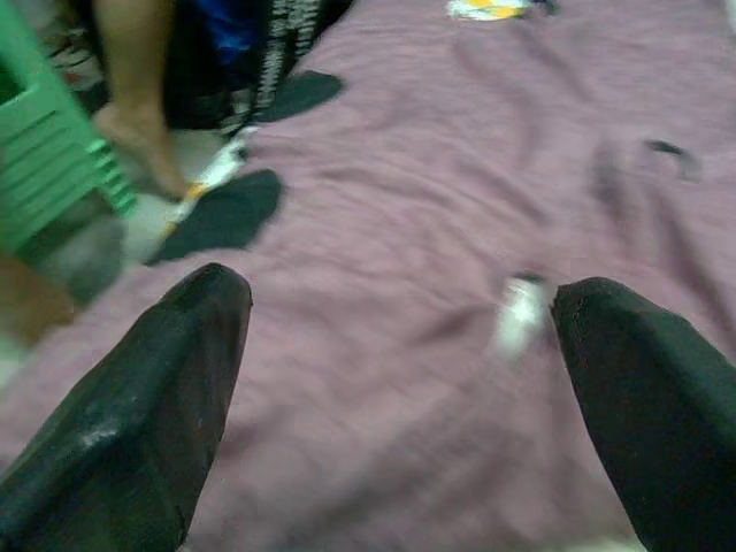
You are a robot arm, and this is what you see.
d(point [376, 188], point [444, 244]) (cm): 6.4
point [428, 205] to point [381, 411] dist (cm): 15.0
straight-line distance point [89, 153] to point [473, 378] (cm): 91.4
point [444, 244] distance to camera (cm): 26.5
